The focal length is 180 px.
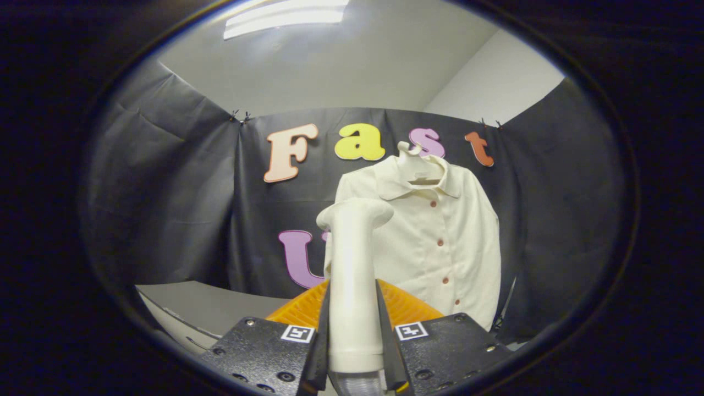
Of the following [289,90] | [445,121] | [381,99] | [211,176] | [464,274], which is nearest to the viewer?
[464,274]

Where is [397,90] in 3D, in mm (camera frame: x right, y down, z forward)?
(534, -1704, 1838)

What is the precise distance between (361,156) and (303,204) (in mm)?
356

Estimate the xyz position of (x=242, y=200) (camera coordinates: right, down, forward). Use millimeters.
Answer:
(-512, -24, 692)

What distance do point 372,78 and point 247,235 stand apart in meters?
2.204

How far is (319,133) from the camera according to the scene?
82.3 centimetres

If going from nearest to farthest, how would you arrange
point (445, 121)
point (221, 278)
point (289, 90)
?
point (221, 278) → point (445, 121) → point (289, 90)

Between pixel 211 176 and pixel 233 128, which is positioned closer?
pixel 211 176

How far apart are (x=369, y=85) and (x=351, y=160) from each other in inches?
68.65

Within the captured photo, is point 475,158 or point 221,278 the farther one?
point 475,158

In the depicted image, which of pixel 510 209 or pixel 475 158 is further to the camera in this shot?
pixel 475 158

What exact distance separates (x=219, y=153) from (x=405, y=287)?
946 mm

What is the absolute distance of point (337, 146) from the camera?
80.4cm

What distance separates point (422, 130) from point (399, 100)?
5.418 feet

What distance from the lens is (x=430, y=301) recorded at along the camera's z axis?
30.0 centimetres

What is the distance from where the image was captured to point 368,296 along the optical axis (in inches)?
4.21

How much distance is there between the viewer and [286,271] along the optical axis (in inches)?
26.48

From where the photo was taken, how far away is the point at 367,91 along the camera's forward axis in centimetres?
183.2

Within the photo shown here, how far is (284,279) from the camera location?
0.662 meters

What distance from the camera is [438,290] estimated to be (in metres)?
0.310

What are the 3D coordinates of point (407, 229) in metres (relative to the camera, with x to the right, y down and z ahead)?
(0.105, 0.058, 0.357)

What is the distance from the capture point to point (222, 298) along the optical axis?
34.5 centimetres

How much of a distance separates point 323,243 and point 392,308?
0.627 metres
